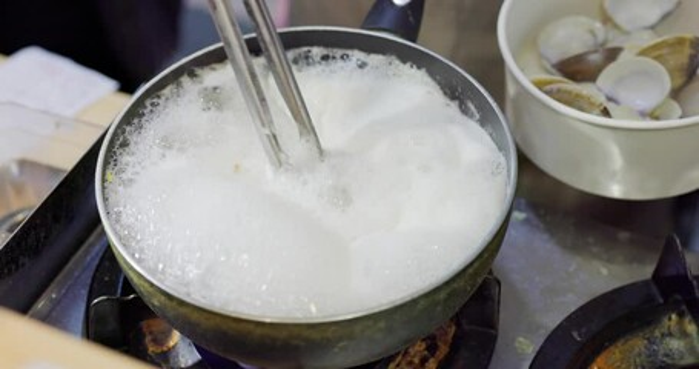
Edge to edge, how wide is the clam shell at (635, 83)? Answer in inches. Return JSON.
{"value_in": 1.7}
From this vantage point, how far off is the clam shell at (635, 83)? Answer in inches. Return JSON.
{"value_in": 32.0}
